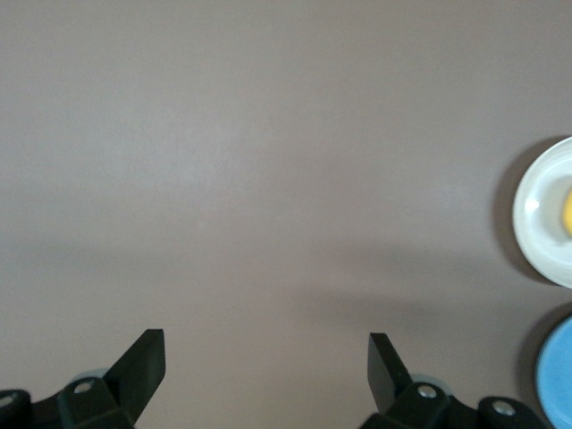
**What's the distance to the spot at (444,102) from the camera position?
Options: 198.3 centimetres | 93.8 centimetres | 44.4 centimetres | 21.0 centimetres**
44.4 centimetres

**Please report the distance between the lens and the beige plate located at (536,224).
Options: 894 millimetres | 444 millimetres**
444 millimetres

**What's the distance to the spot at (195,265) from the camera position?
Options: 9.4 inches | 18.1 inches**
18.1 inches

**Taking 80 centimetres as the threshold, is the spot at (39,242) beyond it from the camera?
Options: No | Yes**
No

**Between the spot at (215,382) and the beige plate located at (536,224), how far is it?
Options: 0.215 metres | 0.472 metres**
0.472 metres

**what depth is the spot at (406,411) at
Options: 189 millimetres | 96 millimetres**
96 millimetres

